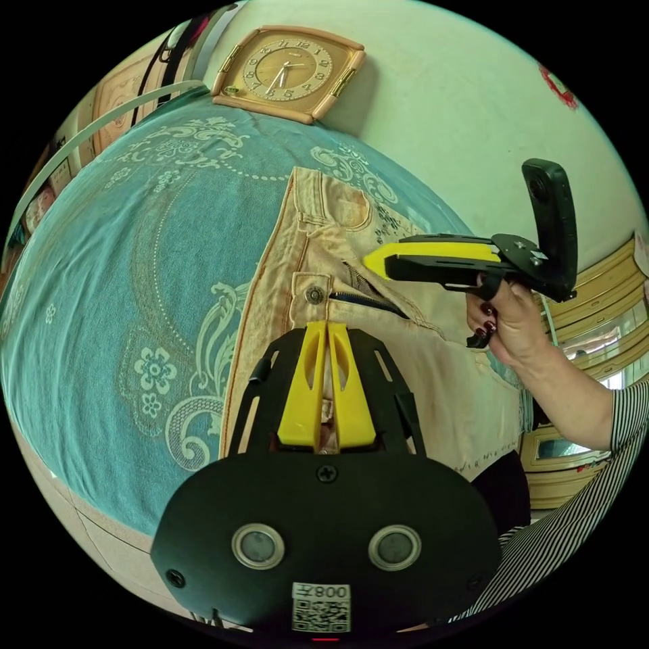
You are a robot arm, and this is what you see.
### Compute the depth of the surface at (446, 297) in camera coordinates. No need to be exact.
36 cm.

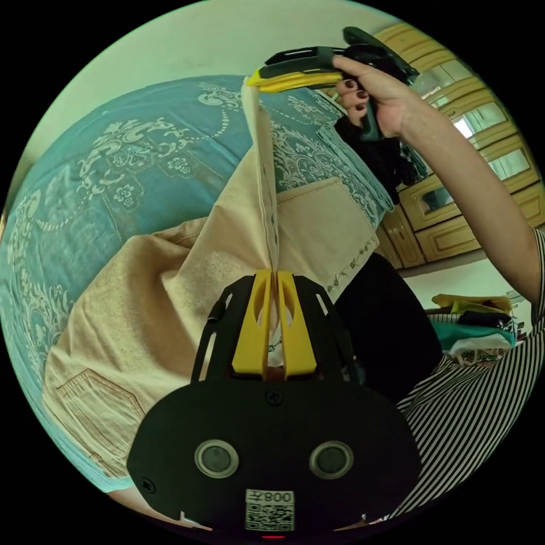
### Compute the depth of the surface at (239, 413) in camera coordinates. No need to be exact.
4 cm.

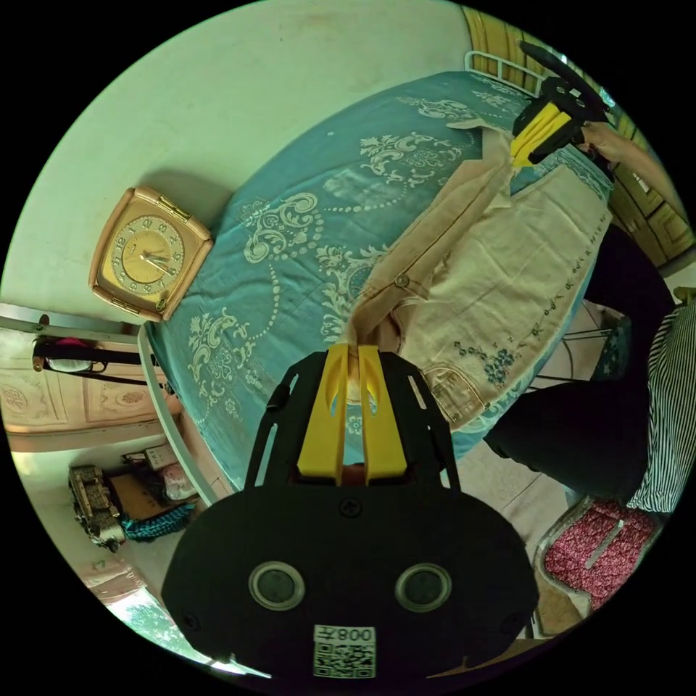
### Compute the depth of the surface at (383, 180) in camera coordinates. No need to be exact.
41 cm.

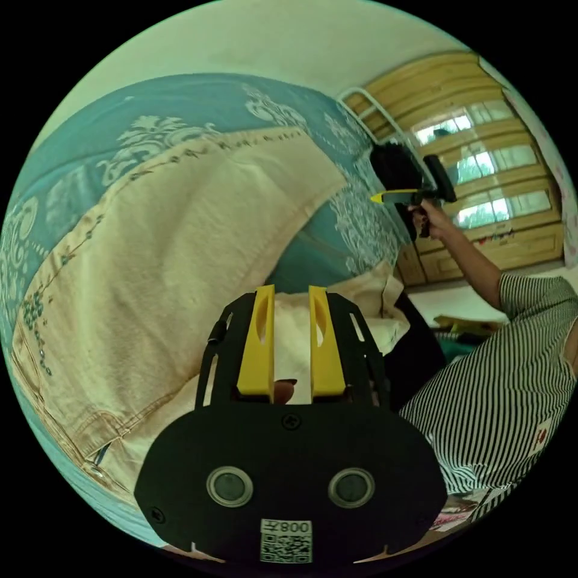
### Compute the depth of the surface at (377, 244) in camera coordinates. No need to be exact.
49 cm.

